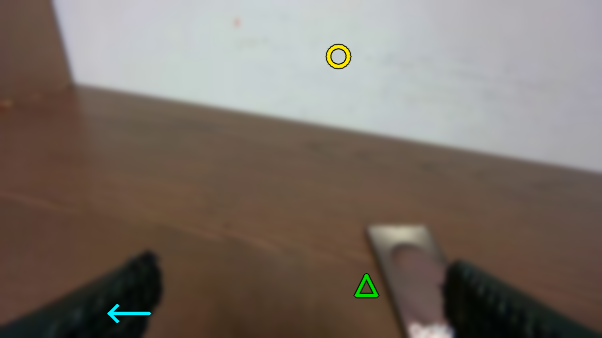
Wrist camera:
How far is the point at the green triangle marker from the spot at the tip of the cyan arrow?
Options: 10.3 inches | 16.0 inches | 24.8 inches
10.3 inches
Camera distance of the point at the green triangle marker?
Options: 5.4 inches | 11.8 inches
11.8 inches
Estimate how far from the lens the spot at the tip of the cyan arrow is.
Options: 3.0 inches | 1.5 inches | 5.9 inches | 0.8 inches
3.0 inches
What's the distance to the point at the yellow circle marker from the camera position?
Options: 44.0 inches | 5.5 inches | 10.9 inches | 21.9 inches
21.9 inches
